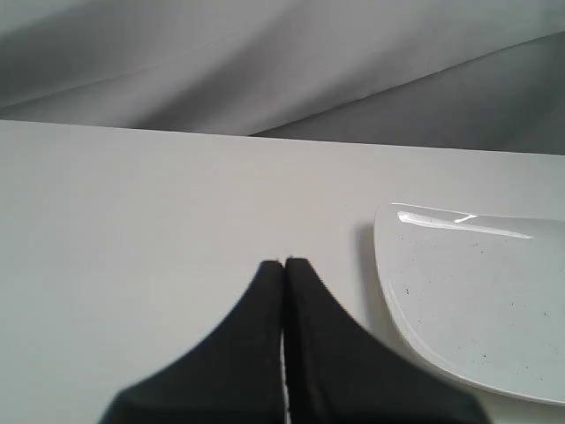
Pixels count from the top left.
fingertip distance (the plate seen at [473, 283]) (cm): 34.8
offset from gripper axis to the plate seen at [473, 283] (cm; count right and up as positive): [18.0, -15.3]
